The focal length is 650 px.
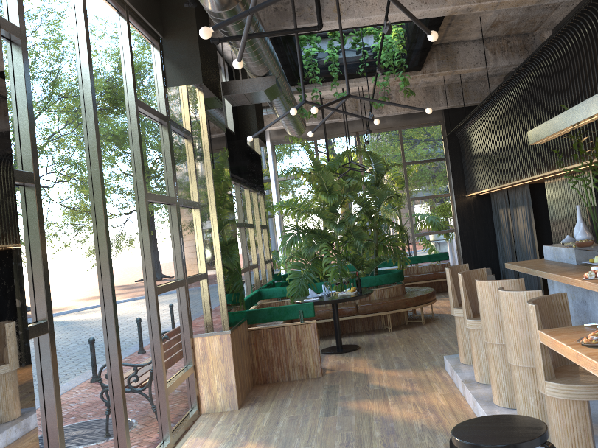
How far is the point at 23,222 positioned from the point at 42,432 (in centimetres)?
112

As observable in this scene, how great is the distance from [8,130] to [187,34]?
14.0ft

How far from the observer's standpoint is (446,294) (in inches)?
543

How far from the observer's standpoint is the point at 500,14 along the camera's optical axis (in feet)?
30.0

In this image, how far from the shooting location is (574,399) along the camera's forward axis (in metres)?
3.29

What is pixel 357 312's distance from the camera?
9889 mm

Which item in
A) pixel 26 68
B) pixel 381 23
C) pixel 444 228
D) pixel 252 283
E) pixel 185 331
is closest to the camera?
pixel 26 68

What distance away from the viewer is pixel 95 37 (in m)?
5.02

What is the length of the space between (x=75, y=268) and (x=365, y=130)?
435 inches

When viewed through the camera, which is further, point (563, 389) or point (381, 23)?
point (381, 23)

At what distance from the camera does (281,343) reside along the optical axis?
24.8 ft

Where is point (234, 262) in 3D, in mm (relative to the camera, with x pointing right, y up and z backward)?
(-703, -419, -7247)

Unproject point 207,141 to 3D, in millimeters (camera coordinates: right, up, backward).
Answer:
(-917, 838, -6635)

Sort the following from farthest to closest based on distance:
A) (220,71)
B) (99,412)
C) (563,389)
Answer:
(220,71) > (99,412) > (563,389)

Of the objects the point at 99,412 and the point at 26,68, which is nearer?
the point at 26,68

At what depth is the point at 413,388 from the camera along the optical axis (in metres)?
6.46

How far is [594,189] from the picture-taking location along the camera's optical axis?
8159mm

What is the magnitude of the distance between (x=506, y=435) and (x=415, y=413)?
297cm

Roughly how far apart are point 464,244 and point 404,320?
435 centimetres

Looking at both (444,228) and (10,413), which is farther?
(444,228)

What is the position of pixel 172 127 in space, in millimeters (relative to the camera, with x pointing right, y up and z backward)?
(-1268, 980, -6662)

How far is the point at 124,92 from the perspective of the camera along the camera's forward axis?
220 inches

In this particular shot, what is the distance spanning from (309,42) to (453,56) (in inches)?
96.6
